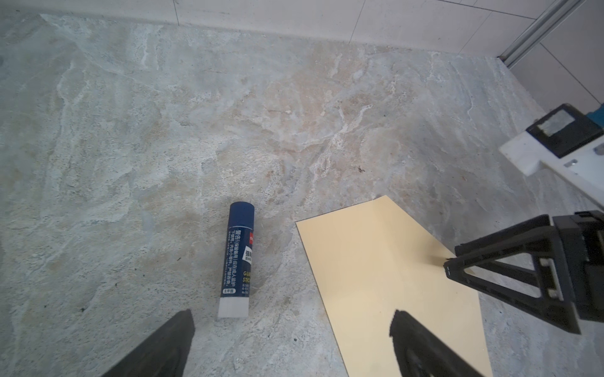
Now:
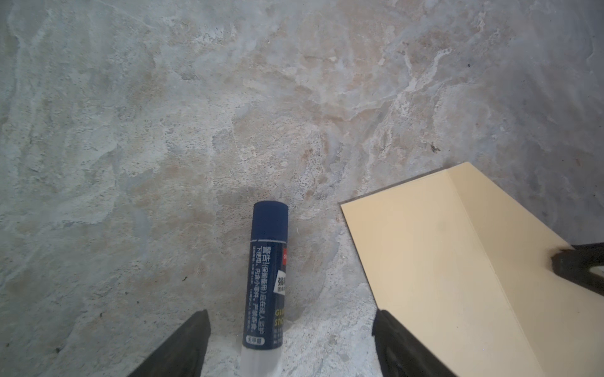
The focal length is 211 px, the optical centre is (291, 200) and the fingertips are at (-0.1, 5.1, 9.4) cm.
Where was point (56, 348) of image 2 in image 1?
[82, 308]
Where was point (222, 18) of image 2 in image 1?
[210, 86]
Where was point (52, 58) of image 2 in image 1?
[87, 112]
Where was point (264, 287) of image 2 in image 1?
[235, 256]
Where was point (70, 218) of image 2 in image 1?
[96, 218]
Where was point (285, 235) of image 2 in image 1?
[251, 224]
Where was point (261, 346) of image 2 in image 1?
[233, 294]
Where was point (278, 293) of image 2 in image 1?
[245, 260]
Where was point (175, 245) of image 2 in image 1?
[172, 236]
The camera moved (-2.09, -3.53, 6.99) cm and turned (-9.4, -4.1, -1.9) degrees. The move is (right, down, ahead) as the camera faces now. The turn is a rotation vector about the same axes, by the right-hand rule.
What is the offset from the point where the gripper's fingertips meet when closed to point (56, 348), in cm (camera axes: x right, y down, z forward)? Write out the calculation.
Same point in image 1: (82, 308)
Lens distortion: small
Corrected for the turn = (82, 308) rotated by (9.4, 4.1, 1.9) degrees = (119, 257)
Disparity in y = 257 − 348 = -91 px
Pixels from centre = 257 − 200 = 57 px
Depth = (focal length × move down − pixels from centre × move ahead) ÷ disparity = (211 × (-3.53) − 57 × 6.99) ÷ (-91) = (-744.83 − 398.43) ÷ (-91) = -1143.26 ÷ (-91) = 12.6 cm
Right of the camera ≈ -14.2 cm
Down from the camera ≈ 8.4 cm
From the fingertips = (right, down, depth) − fingertips = (-14.2, 8.4, 12.6) − (-0.1, 5.1, 9.4) = (-14.1, 3.3, 3.2) cm
Between the fingers? no
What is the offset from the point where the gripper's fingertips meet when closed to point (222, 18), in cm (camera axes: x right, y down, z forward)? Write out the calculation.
Same point in image 1: (210, 86)
Lens distortion: small, but non-square pixels can throw off triangulation
Depth by eye ≈ 20.7 cm
Right of the camera ≈ -6.8 cm
Down from the camera ≈ -16.7 cm
From the fingertips = (right, down, depth) − fingertips = (-6.8, -16.7, 20.7) − (-0.1, 5.1, 9.4) = (-6.7, -21.8, 11.3) cm
Between the fingers? no
